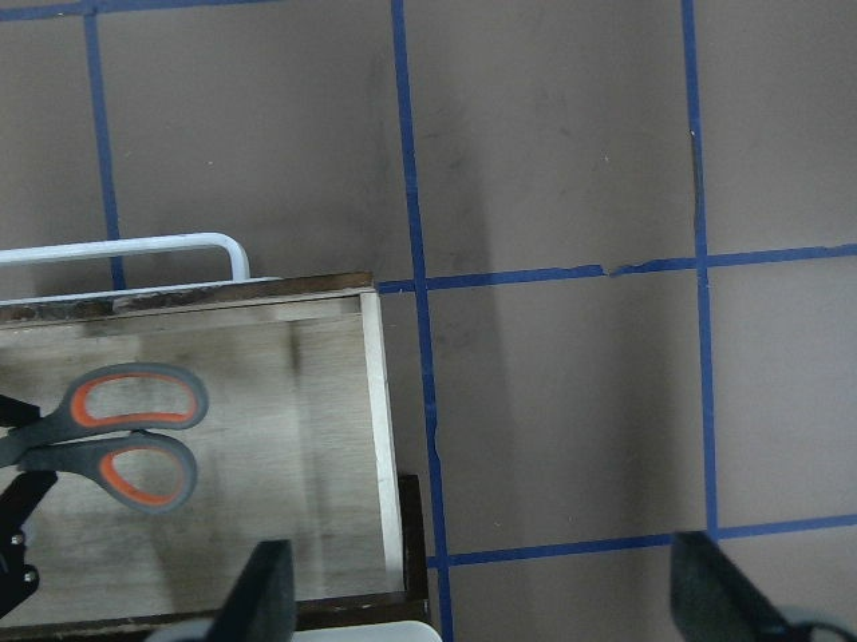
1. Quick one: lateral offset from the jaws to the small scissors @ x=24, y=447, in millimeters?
My estimate is 237 millimeters to the left.
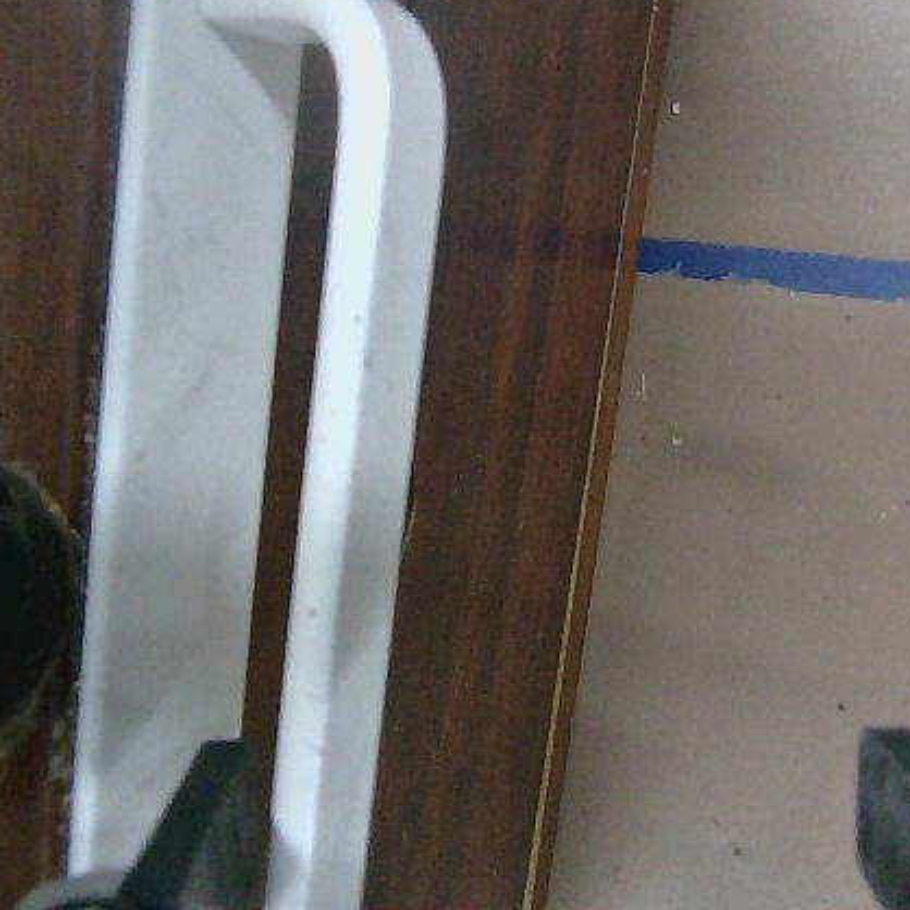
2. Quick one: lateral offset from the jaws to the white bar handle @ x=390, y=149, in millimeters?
My estimate is 22 millimeters to the left.
